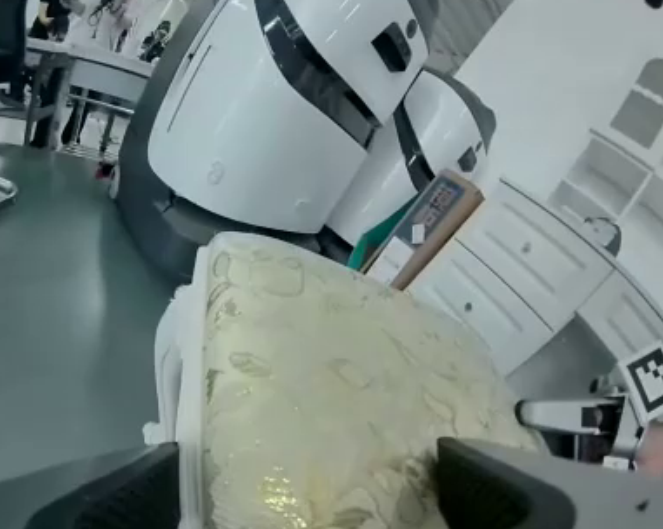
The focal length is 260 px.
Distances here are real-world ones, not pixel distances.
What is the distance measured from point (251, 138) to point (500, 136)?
56.05 inches

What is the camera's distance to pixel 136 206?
655 mm

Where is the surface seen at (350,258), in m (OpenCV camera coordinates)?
(0.074, -0.024, 1.022)

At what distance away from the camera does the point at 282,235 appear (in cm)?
81.5

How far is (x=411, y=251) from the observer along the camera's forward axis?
2.833ft

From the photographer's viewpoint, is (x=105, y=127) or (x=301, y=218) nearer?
(x=301, y=218)

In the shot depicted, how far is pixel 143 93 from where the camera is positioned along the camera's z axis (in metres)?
0.716

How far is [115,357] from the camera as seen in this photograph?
38.3cm

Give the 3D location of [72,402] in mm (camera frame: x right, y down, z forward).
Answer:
(-420, 206, 270)

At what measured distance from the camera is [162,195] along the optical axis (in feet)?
1.972

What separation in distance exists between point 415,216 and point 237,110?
614 millimetres

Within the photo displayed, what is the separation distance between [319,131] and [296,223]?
281 mm

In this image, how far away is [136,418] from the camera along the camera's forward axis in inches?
12.38

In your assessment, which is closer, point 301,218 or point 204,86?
point 204,86

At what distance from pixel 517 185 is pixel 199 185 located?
2.790ft

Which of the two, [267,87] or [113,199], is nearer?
[267,87]

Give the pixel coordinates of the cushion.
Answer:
(322,491)

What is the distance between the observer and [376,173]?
1.052 m
